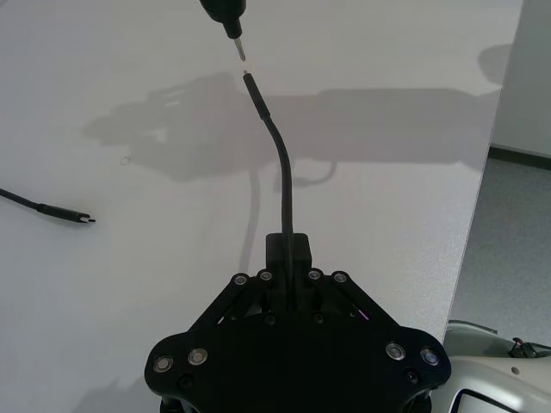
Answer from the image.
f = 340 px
Taking the spot at pixel (466, 40) as the reference, how far behind it is the spot at pixel (547, 310) in depth? Round it.
72 cm

Estimate the distance from the camera to the spot at pixel (445, 147). Round it.
25 cm

Next: the spot at pixel (27, 336) or the spot at pixel (312, 50), which is closer to the camera?
the spot at pixel (27, 336)

